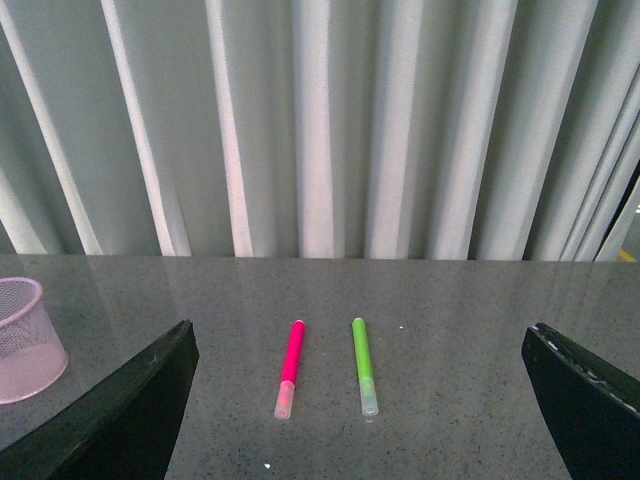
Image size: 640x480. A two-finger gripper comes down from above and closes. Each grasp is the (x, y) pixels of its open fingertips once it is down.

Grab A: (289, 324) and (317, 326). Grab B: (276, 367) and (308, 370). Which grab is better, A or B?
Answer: B

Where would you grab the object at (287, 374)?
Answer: [[276, 364], [308, 366]]

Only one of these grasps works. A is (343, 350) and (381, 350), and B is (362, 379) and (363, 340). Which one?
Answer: A

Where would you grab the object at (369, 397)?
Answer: [[346, 362], [380, 362]]

